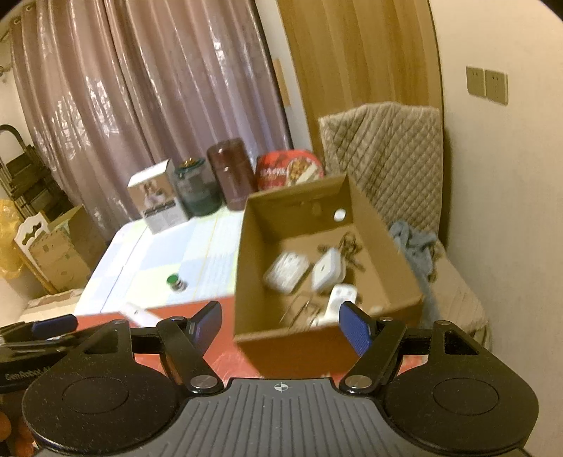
estimated depth of the open cardboard box seen at (246,267) - 407 millimeters
depth of the quilted chair seen at (387,158) - 748 millimeters
the small green-capped bottle seen at (175,282) or the surface at (247,298) farther away - the small green-capped bottle seen at (175,282)
farther one between the surface at (259,77) and the surface at (115,198) - the surface at (115,198)
the surface at (477,118) distance from viewpoint - 560 millimeters
